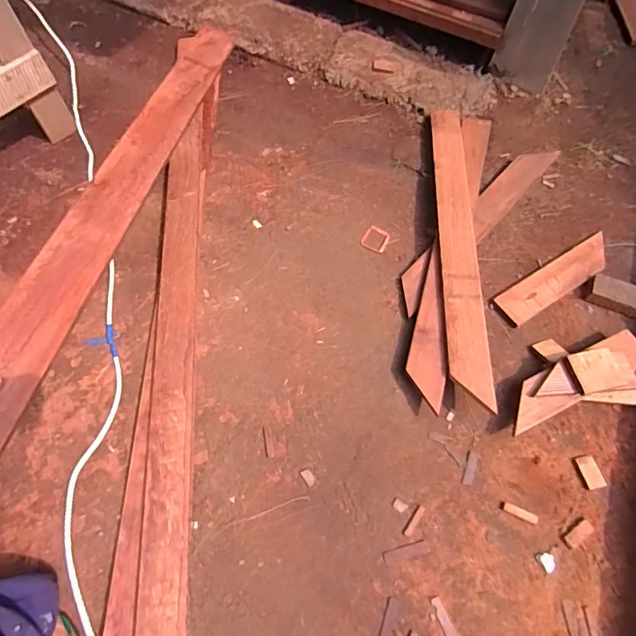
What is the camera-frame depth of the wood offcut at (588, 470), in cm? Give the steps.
Edge pixels: (581, 456), (598, 489)
Real size across the line of sight ≈ 7.8 cm
Size in pixels = √((598 − 581)² + (489 − 456)²) = 37 px
Focal length ≈ 460 px
Depth = focal length × real size ÷ size in pixels = 460 × 7.8 ÷ 37 = 97.0 cm
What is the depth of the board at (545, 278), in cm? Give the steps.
Edge pixels: (502, 312), (604, 247)
Real size across the line of sight ≈ 30.9 cm
Size in pixels = √((604 − 502)² + (312 − 247)²) = 121 px
Depth = focal length × real size ÷ size in pixels = 460 × 30.9 ÷ 121 = 117.5 cm
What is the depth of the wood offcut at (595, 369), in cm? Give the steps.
Edge pixels: (574, 375), (628, 365)
Real size across the line of sight ≈ 11.8 cm
Size in pixels = √((628 − 574)² + (375 − 365)²) = 55 px
Depth = focal length × real size ÷ size in pixels = 460 × 11.8 ÷ 55 = 98.7 cm
